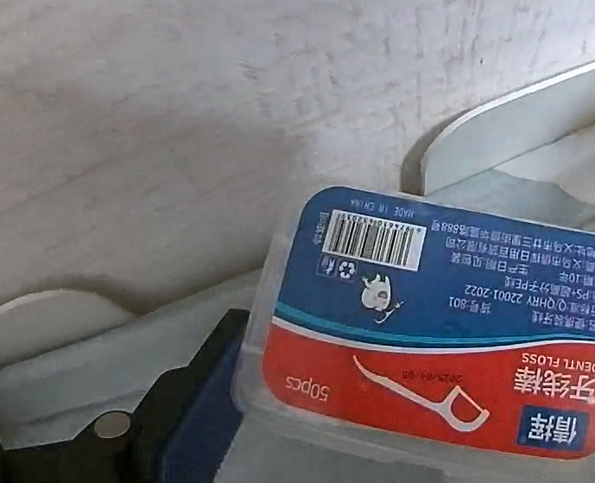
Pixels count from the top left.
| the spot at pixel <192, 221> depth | 0.156 m |
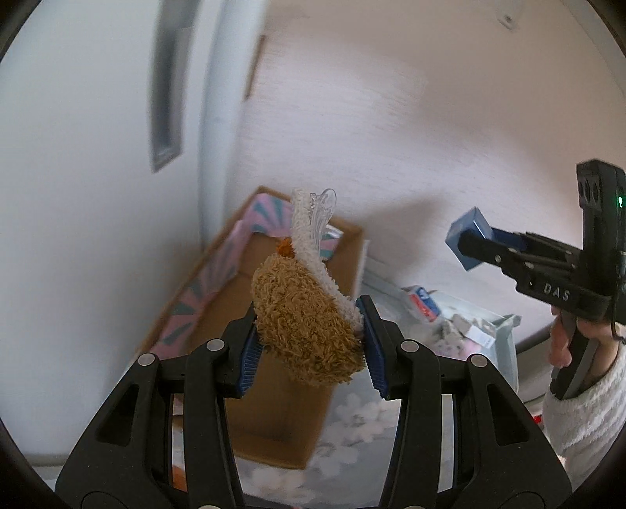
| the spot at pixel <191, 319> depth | 0.276 m |
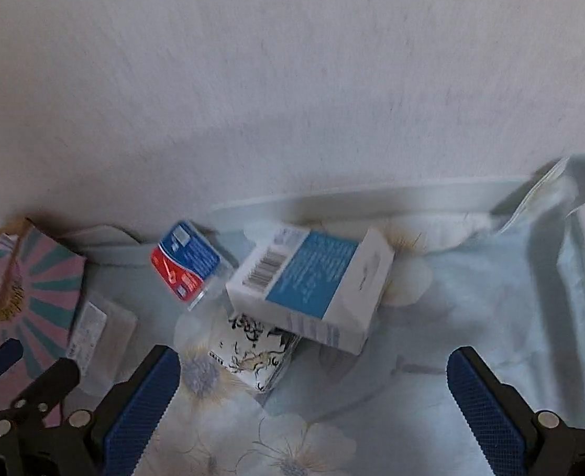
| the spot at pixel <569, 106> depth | 0.110 m |
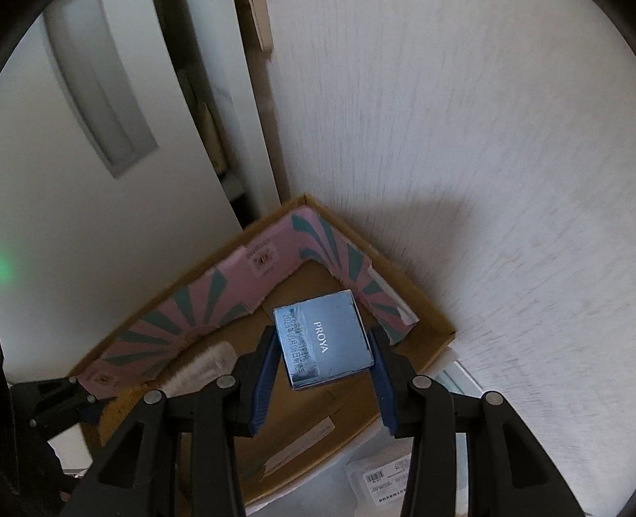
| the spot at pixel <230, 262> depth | 0.194 m |
